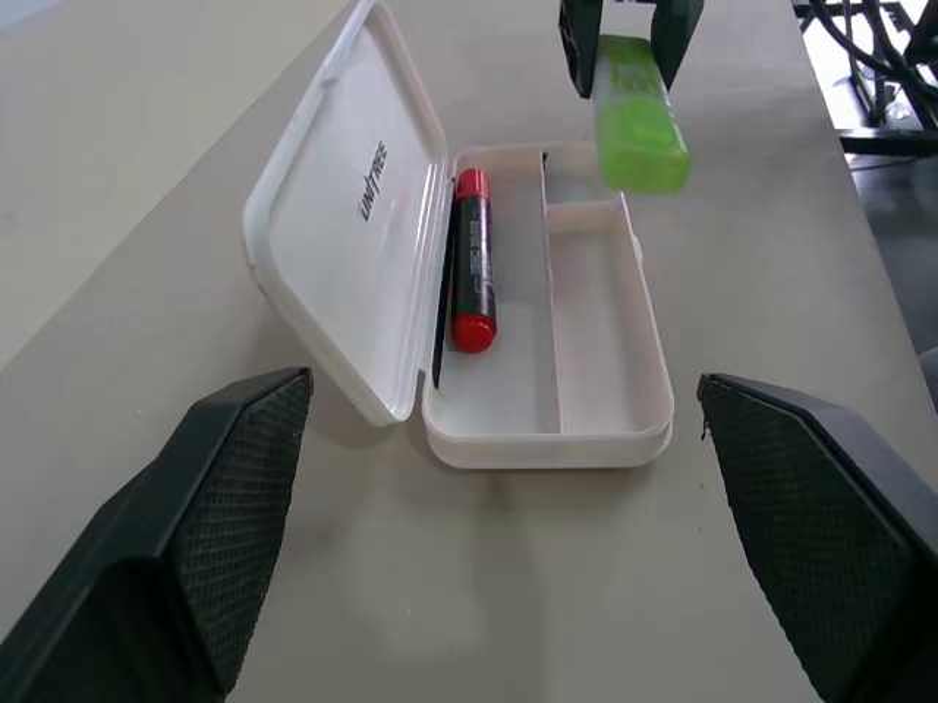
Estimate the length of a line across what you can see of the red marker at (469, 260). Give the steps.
Physical span: about 1.5 cm
Edges: (452, 260), (490, 260)
Span in pixels = 490 - 452 = 38 px
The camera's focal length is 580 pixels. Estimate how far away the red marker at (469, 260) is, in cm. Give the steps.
Depth = focal length * physical span / span in pixels = 580 * 1.5 / 38 = 22.9 cm
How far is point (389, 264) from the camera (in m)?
0.193
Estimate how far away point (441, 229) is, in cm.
24.4
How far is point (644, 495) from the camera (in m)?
0.178
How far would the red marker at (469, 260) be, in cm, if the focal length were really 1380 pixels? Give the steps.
Depth = focal length * physical span / span in pixels = 1380 * 1.5 / 38 = 54.5 cm
